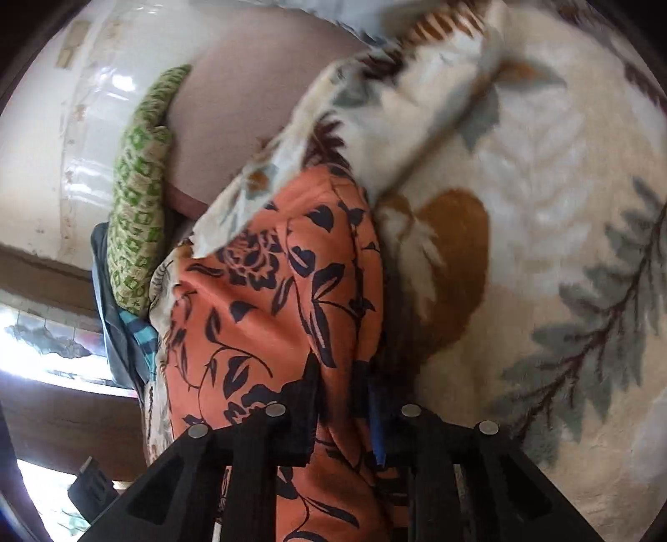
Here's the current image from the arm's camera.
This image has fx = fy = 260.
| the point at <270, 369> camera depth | 13 centimeters |
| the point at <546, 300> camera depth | 9 centimeters |
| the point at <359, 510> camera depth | 8 centimeters |
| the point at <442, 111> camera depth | 12 centimeters |
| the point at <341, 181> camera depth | 14 centimeters |
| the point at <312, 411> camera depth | 8 centimeters |
